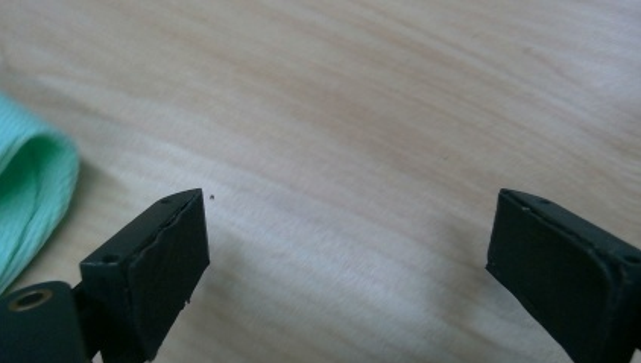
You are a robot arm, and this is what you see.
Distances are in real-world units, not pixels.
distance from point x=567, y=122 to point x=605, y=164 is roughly 0.8 inches
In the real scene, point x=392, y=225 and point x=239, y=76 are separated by 3.3 inches, point to point.
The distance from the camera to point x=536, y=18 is 5.7 inches.
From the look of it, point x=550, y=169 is 4.6 inches from the camera.
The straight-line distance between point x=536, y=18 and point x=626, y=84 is 1.8 inches.
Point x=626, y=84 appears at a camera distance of 5.2 inches.
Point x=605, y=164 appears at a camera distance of 4.7 inches.
